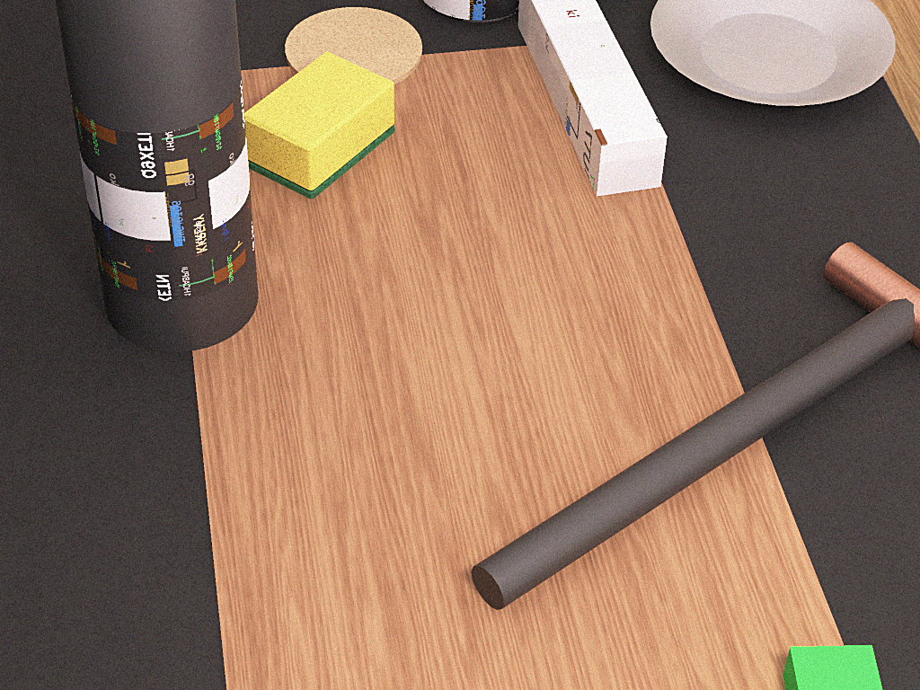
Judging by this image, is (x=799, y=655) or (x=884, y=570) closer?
(x=799, y=655)

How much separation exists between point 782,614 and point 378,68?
489mm

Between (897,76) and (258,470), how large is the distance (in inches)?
65.20

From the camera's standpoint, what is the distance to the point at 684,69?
3.898ft

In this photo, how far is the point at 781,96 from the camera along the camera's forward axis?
46.80 inches

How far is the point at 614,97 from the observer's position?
112.9 cm

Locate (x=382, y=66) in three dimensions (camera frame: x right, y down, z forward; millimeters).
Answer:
(-52, -185, 1209)

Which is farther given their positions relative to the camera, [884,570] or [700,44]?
[700,44]

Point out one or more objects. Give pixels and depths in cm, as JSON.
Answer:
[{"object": "plate", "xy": [775, 47], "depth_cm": 123.5}, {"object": "sponge", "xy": [319, 124], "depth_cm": 110.4}]

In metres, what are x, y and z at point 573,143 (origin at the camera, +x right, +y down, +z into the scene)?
(0.072, -0.128, 1.157)

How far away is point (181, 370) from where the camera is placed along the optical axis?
101.3cm

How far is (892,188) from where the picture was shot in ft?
3.733

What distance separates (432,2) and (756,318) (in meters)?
0.353

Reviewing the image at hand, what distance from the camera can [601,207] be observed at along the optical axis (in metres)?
1.118

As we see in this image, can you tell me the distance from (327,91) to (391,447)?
266 millimetres

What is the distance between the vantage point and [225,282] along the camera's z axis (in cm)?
100.1

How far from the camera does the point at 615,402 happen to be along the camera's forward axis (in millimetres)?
1001

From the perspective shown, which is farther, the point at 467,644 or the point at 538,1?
the point at 538,1
